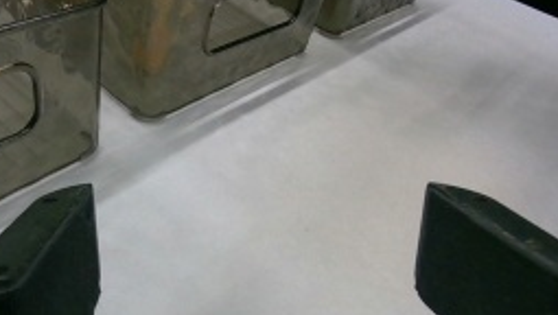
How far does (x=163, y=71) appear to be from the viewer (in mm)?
226

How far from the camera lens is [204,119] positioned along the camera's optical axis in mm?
259

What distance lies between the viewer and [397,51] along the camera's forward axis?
15.16 inches

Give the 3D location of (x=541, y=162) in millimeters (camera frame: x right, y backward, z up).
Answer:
(163, -318, -4)

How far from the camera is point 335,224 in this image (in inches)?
8.95

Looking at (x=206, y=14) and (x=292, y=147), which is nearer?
(x=206, y=14)

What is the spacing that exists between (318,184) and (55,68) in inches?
5.35

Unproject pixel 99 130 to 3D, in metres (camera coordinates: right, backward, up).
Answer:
(-0.090, -0.230, 0.014)

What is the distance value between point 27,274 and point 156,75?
0.574ft

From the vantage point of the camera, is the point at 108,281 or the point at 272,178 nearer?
the point at 108,281

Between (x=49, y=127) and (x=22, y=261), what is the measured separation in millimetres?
132

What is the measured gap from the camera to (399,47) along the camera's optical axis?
0.392 metres

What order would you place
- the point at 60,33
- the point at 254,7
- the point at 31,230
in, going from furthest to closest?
1. the point at 254,7
2. the point at 60,33
3. the point at 31,230

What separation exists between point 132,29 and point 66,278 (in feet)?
0.538

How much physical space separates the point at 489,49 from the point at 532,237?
0.394m

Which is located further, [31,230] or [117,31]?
[117,31]

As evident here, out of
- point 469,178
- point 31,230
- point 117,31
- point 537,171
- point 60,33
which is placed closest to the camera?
point 31,230

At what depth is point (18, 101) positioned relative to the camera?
0.161 m

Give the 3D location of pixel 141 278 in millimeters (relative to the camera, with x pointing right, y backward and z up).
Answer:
(-53, -176, -47)

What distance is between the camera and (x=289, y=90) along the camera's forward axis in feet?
0.995

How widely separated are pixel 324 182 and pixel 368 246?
41 millimetres

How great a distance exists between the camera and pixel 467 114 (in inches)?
13.35

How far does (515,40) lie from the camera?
0.464m
